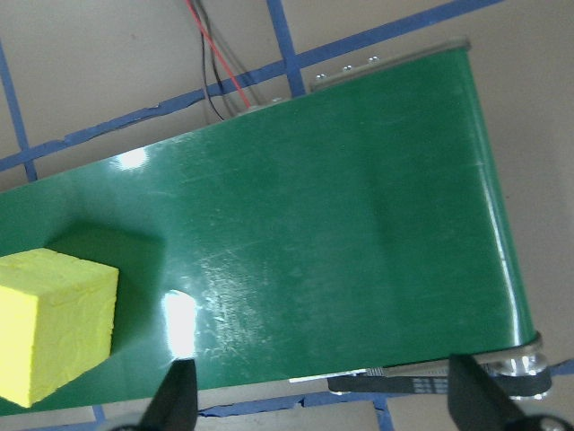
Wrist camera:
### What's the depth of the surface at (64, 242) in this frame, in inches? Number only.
10.3

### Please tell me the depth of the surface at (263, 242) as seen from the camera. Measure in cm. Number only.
23.1

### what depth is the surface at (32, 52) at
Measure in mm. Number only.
336

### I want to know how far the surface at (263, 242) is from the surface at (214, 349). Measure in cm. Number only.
7.0

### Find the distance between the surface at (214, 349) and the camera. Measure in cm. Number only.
24.2

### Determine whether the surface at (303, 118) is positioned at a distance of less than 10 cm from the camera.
Nope

